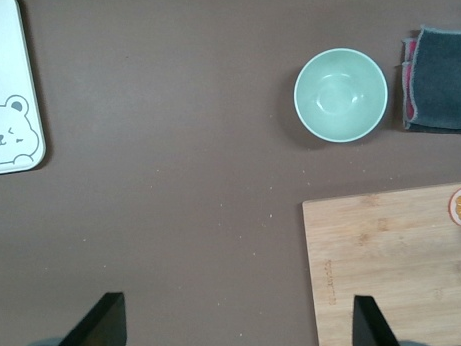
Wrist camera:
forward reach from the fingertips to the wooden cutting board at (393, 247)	37.9 centimetres
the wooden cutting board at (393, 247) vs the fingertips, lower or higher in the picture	higher
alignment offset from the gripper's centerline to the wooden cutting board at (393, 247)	right by 19.4 centimetres; down by 10.5 centimetres
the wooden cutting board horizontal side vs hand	right
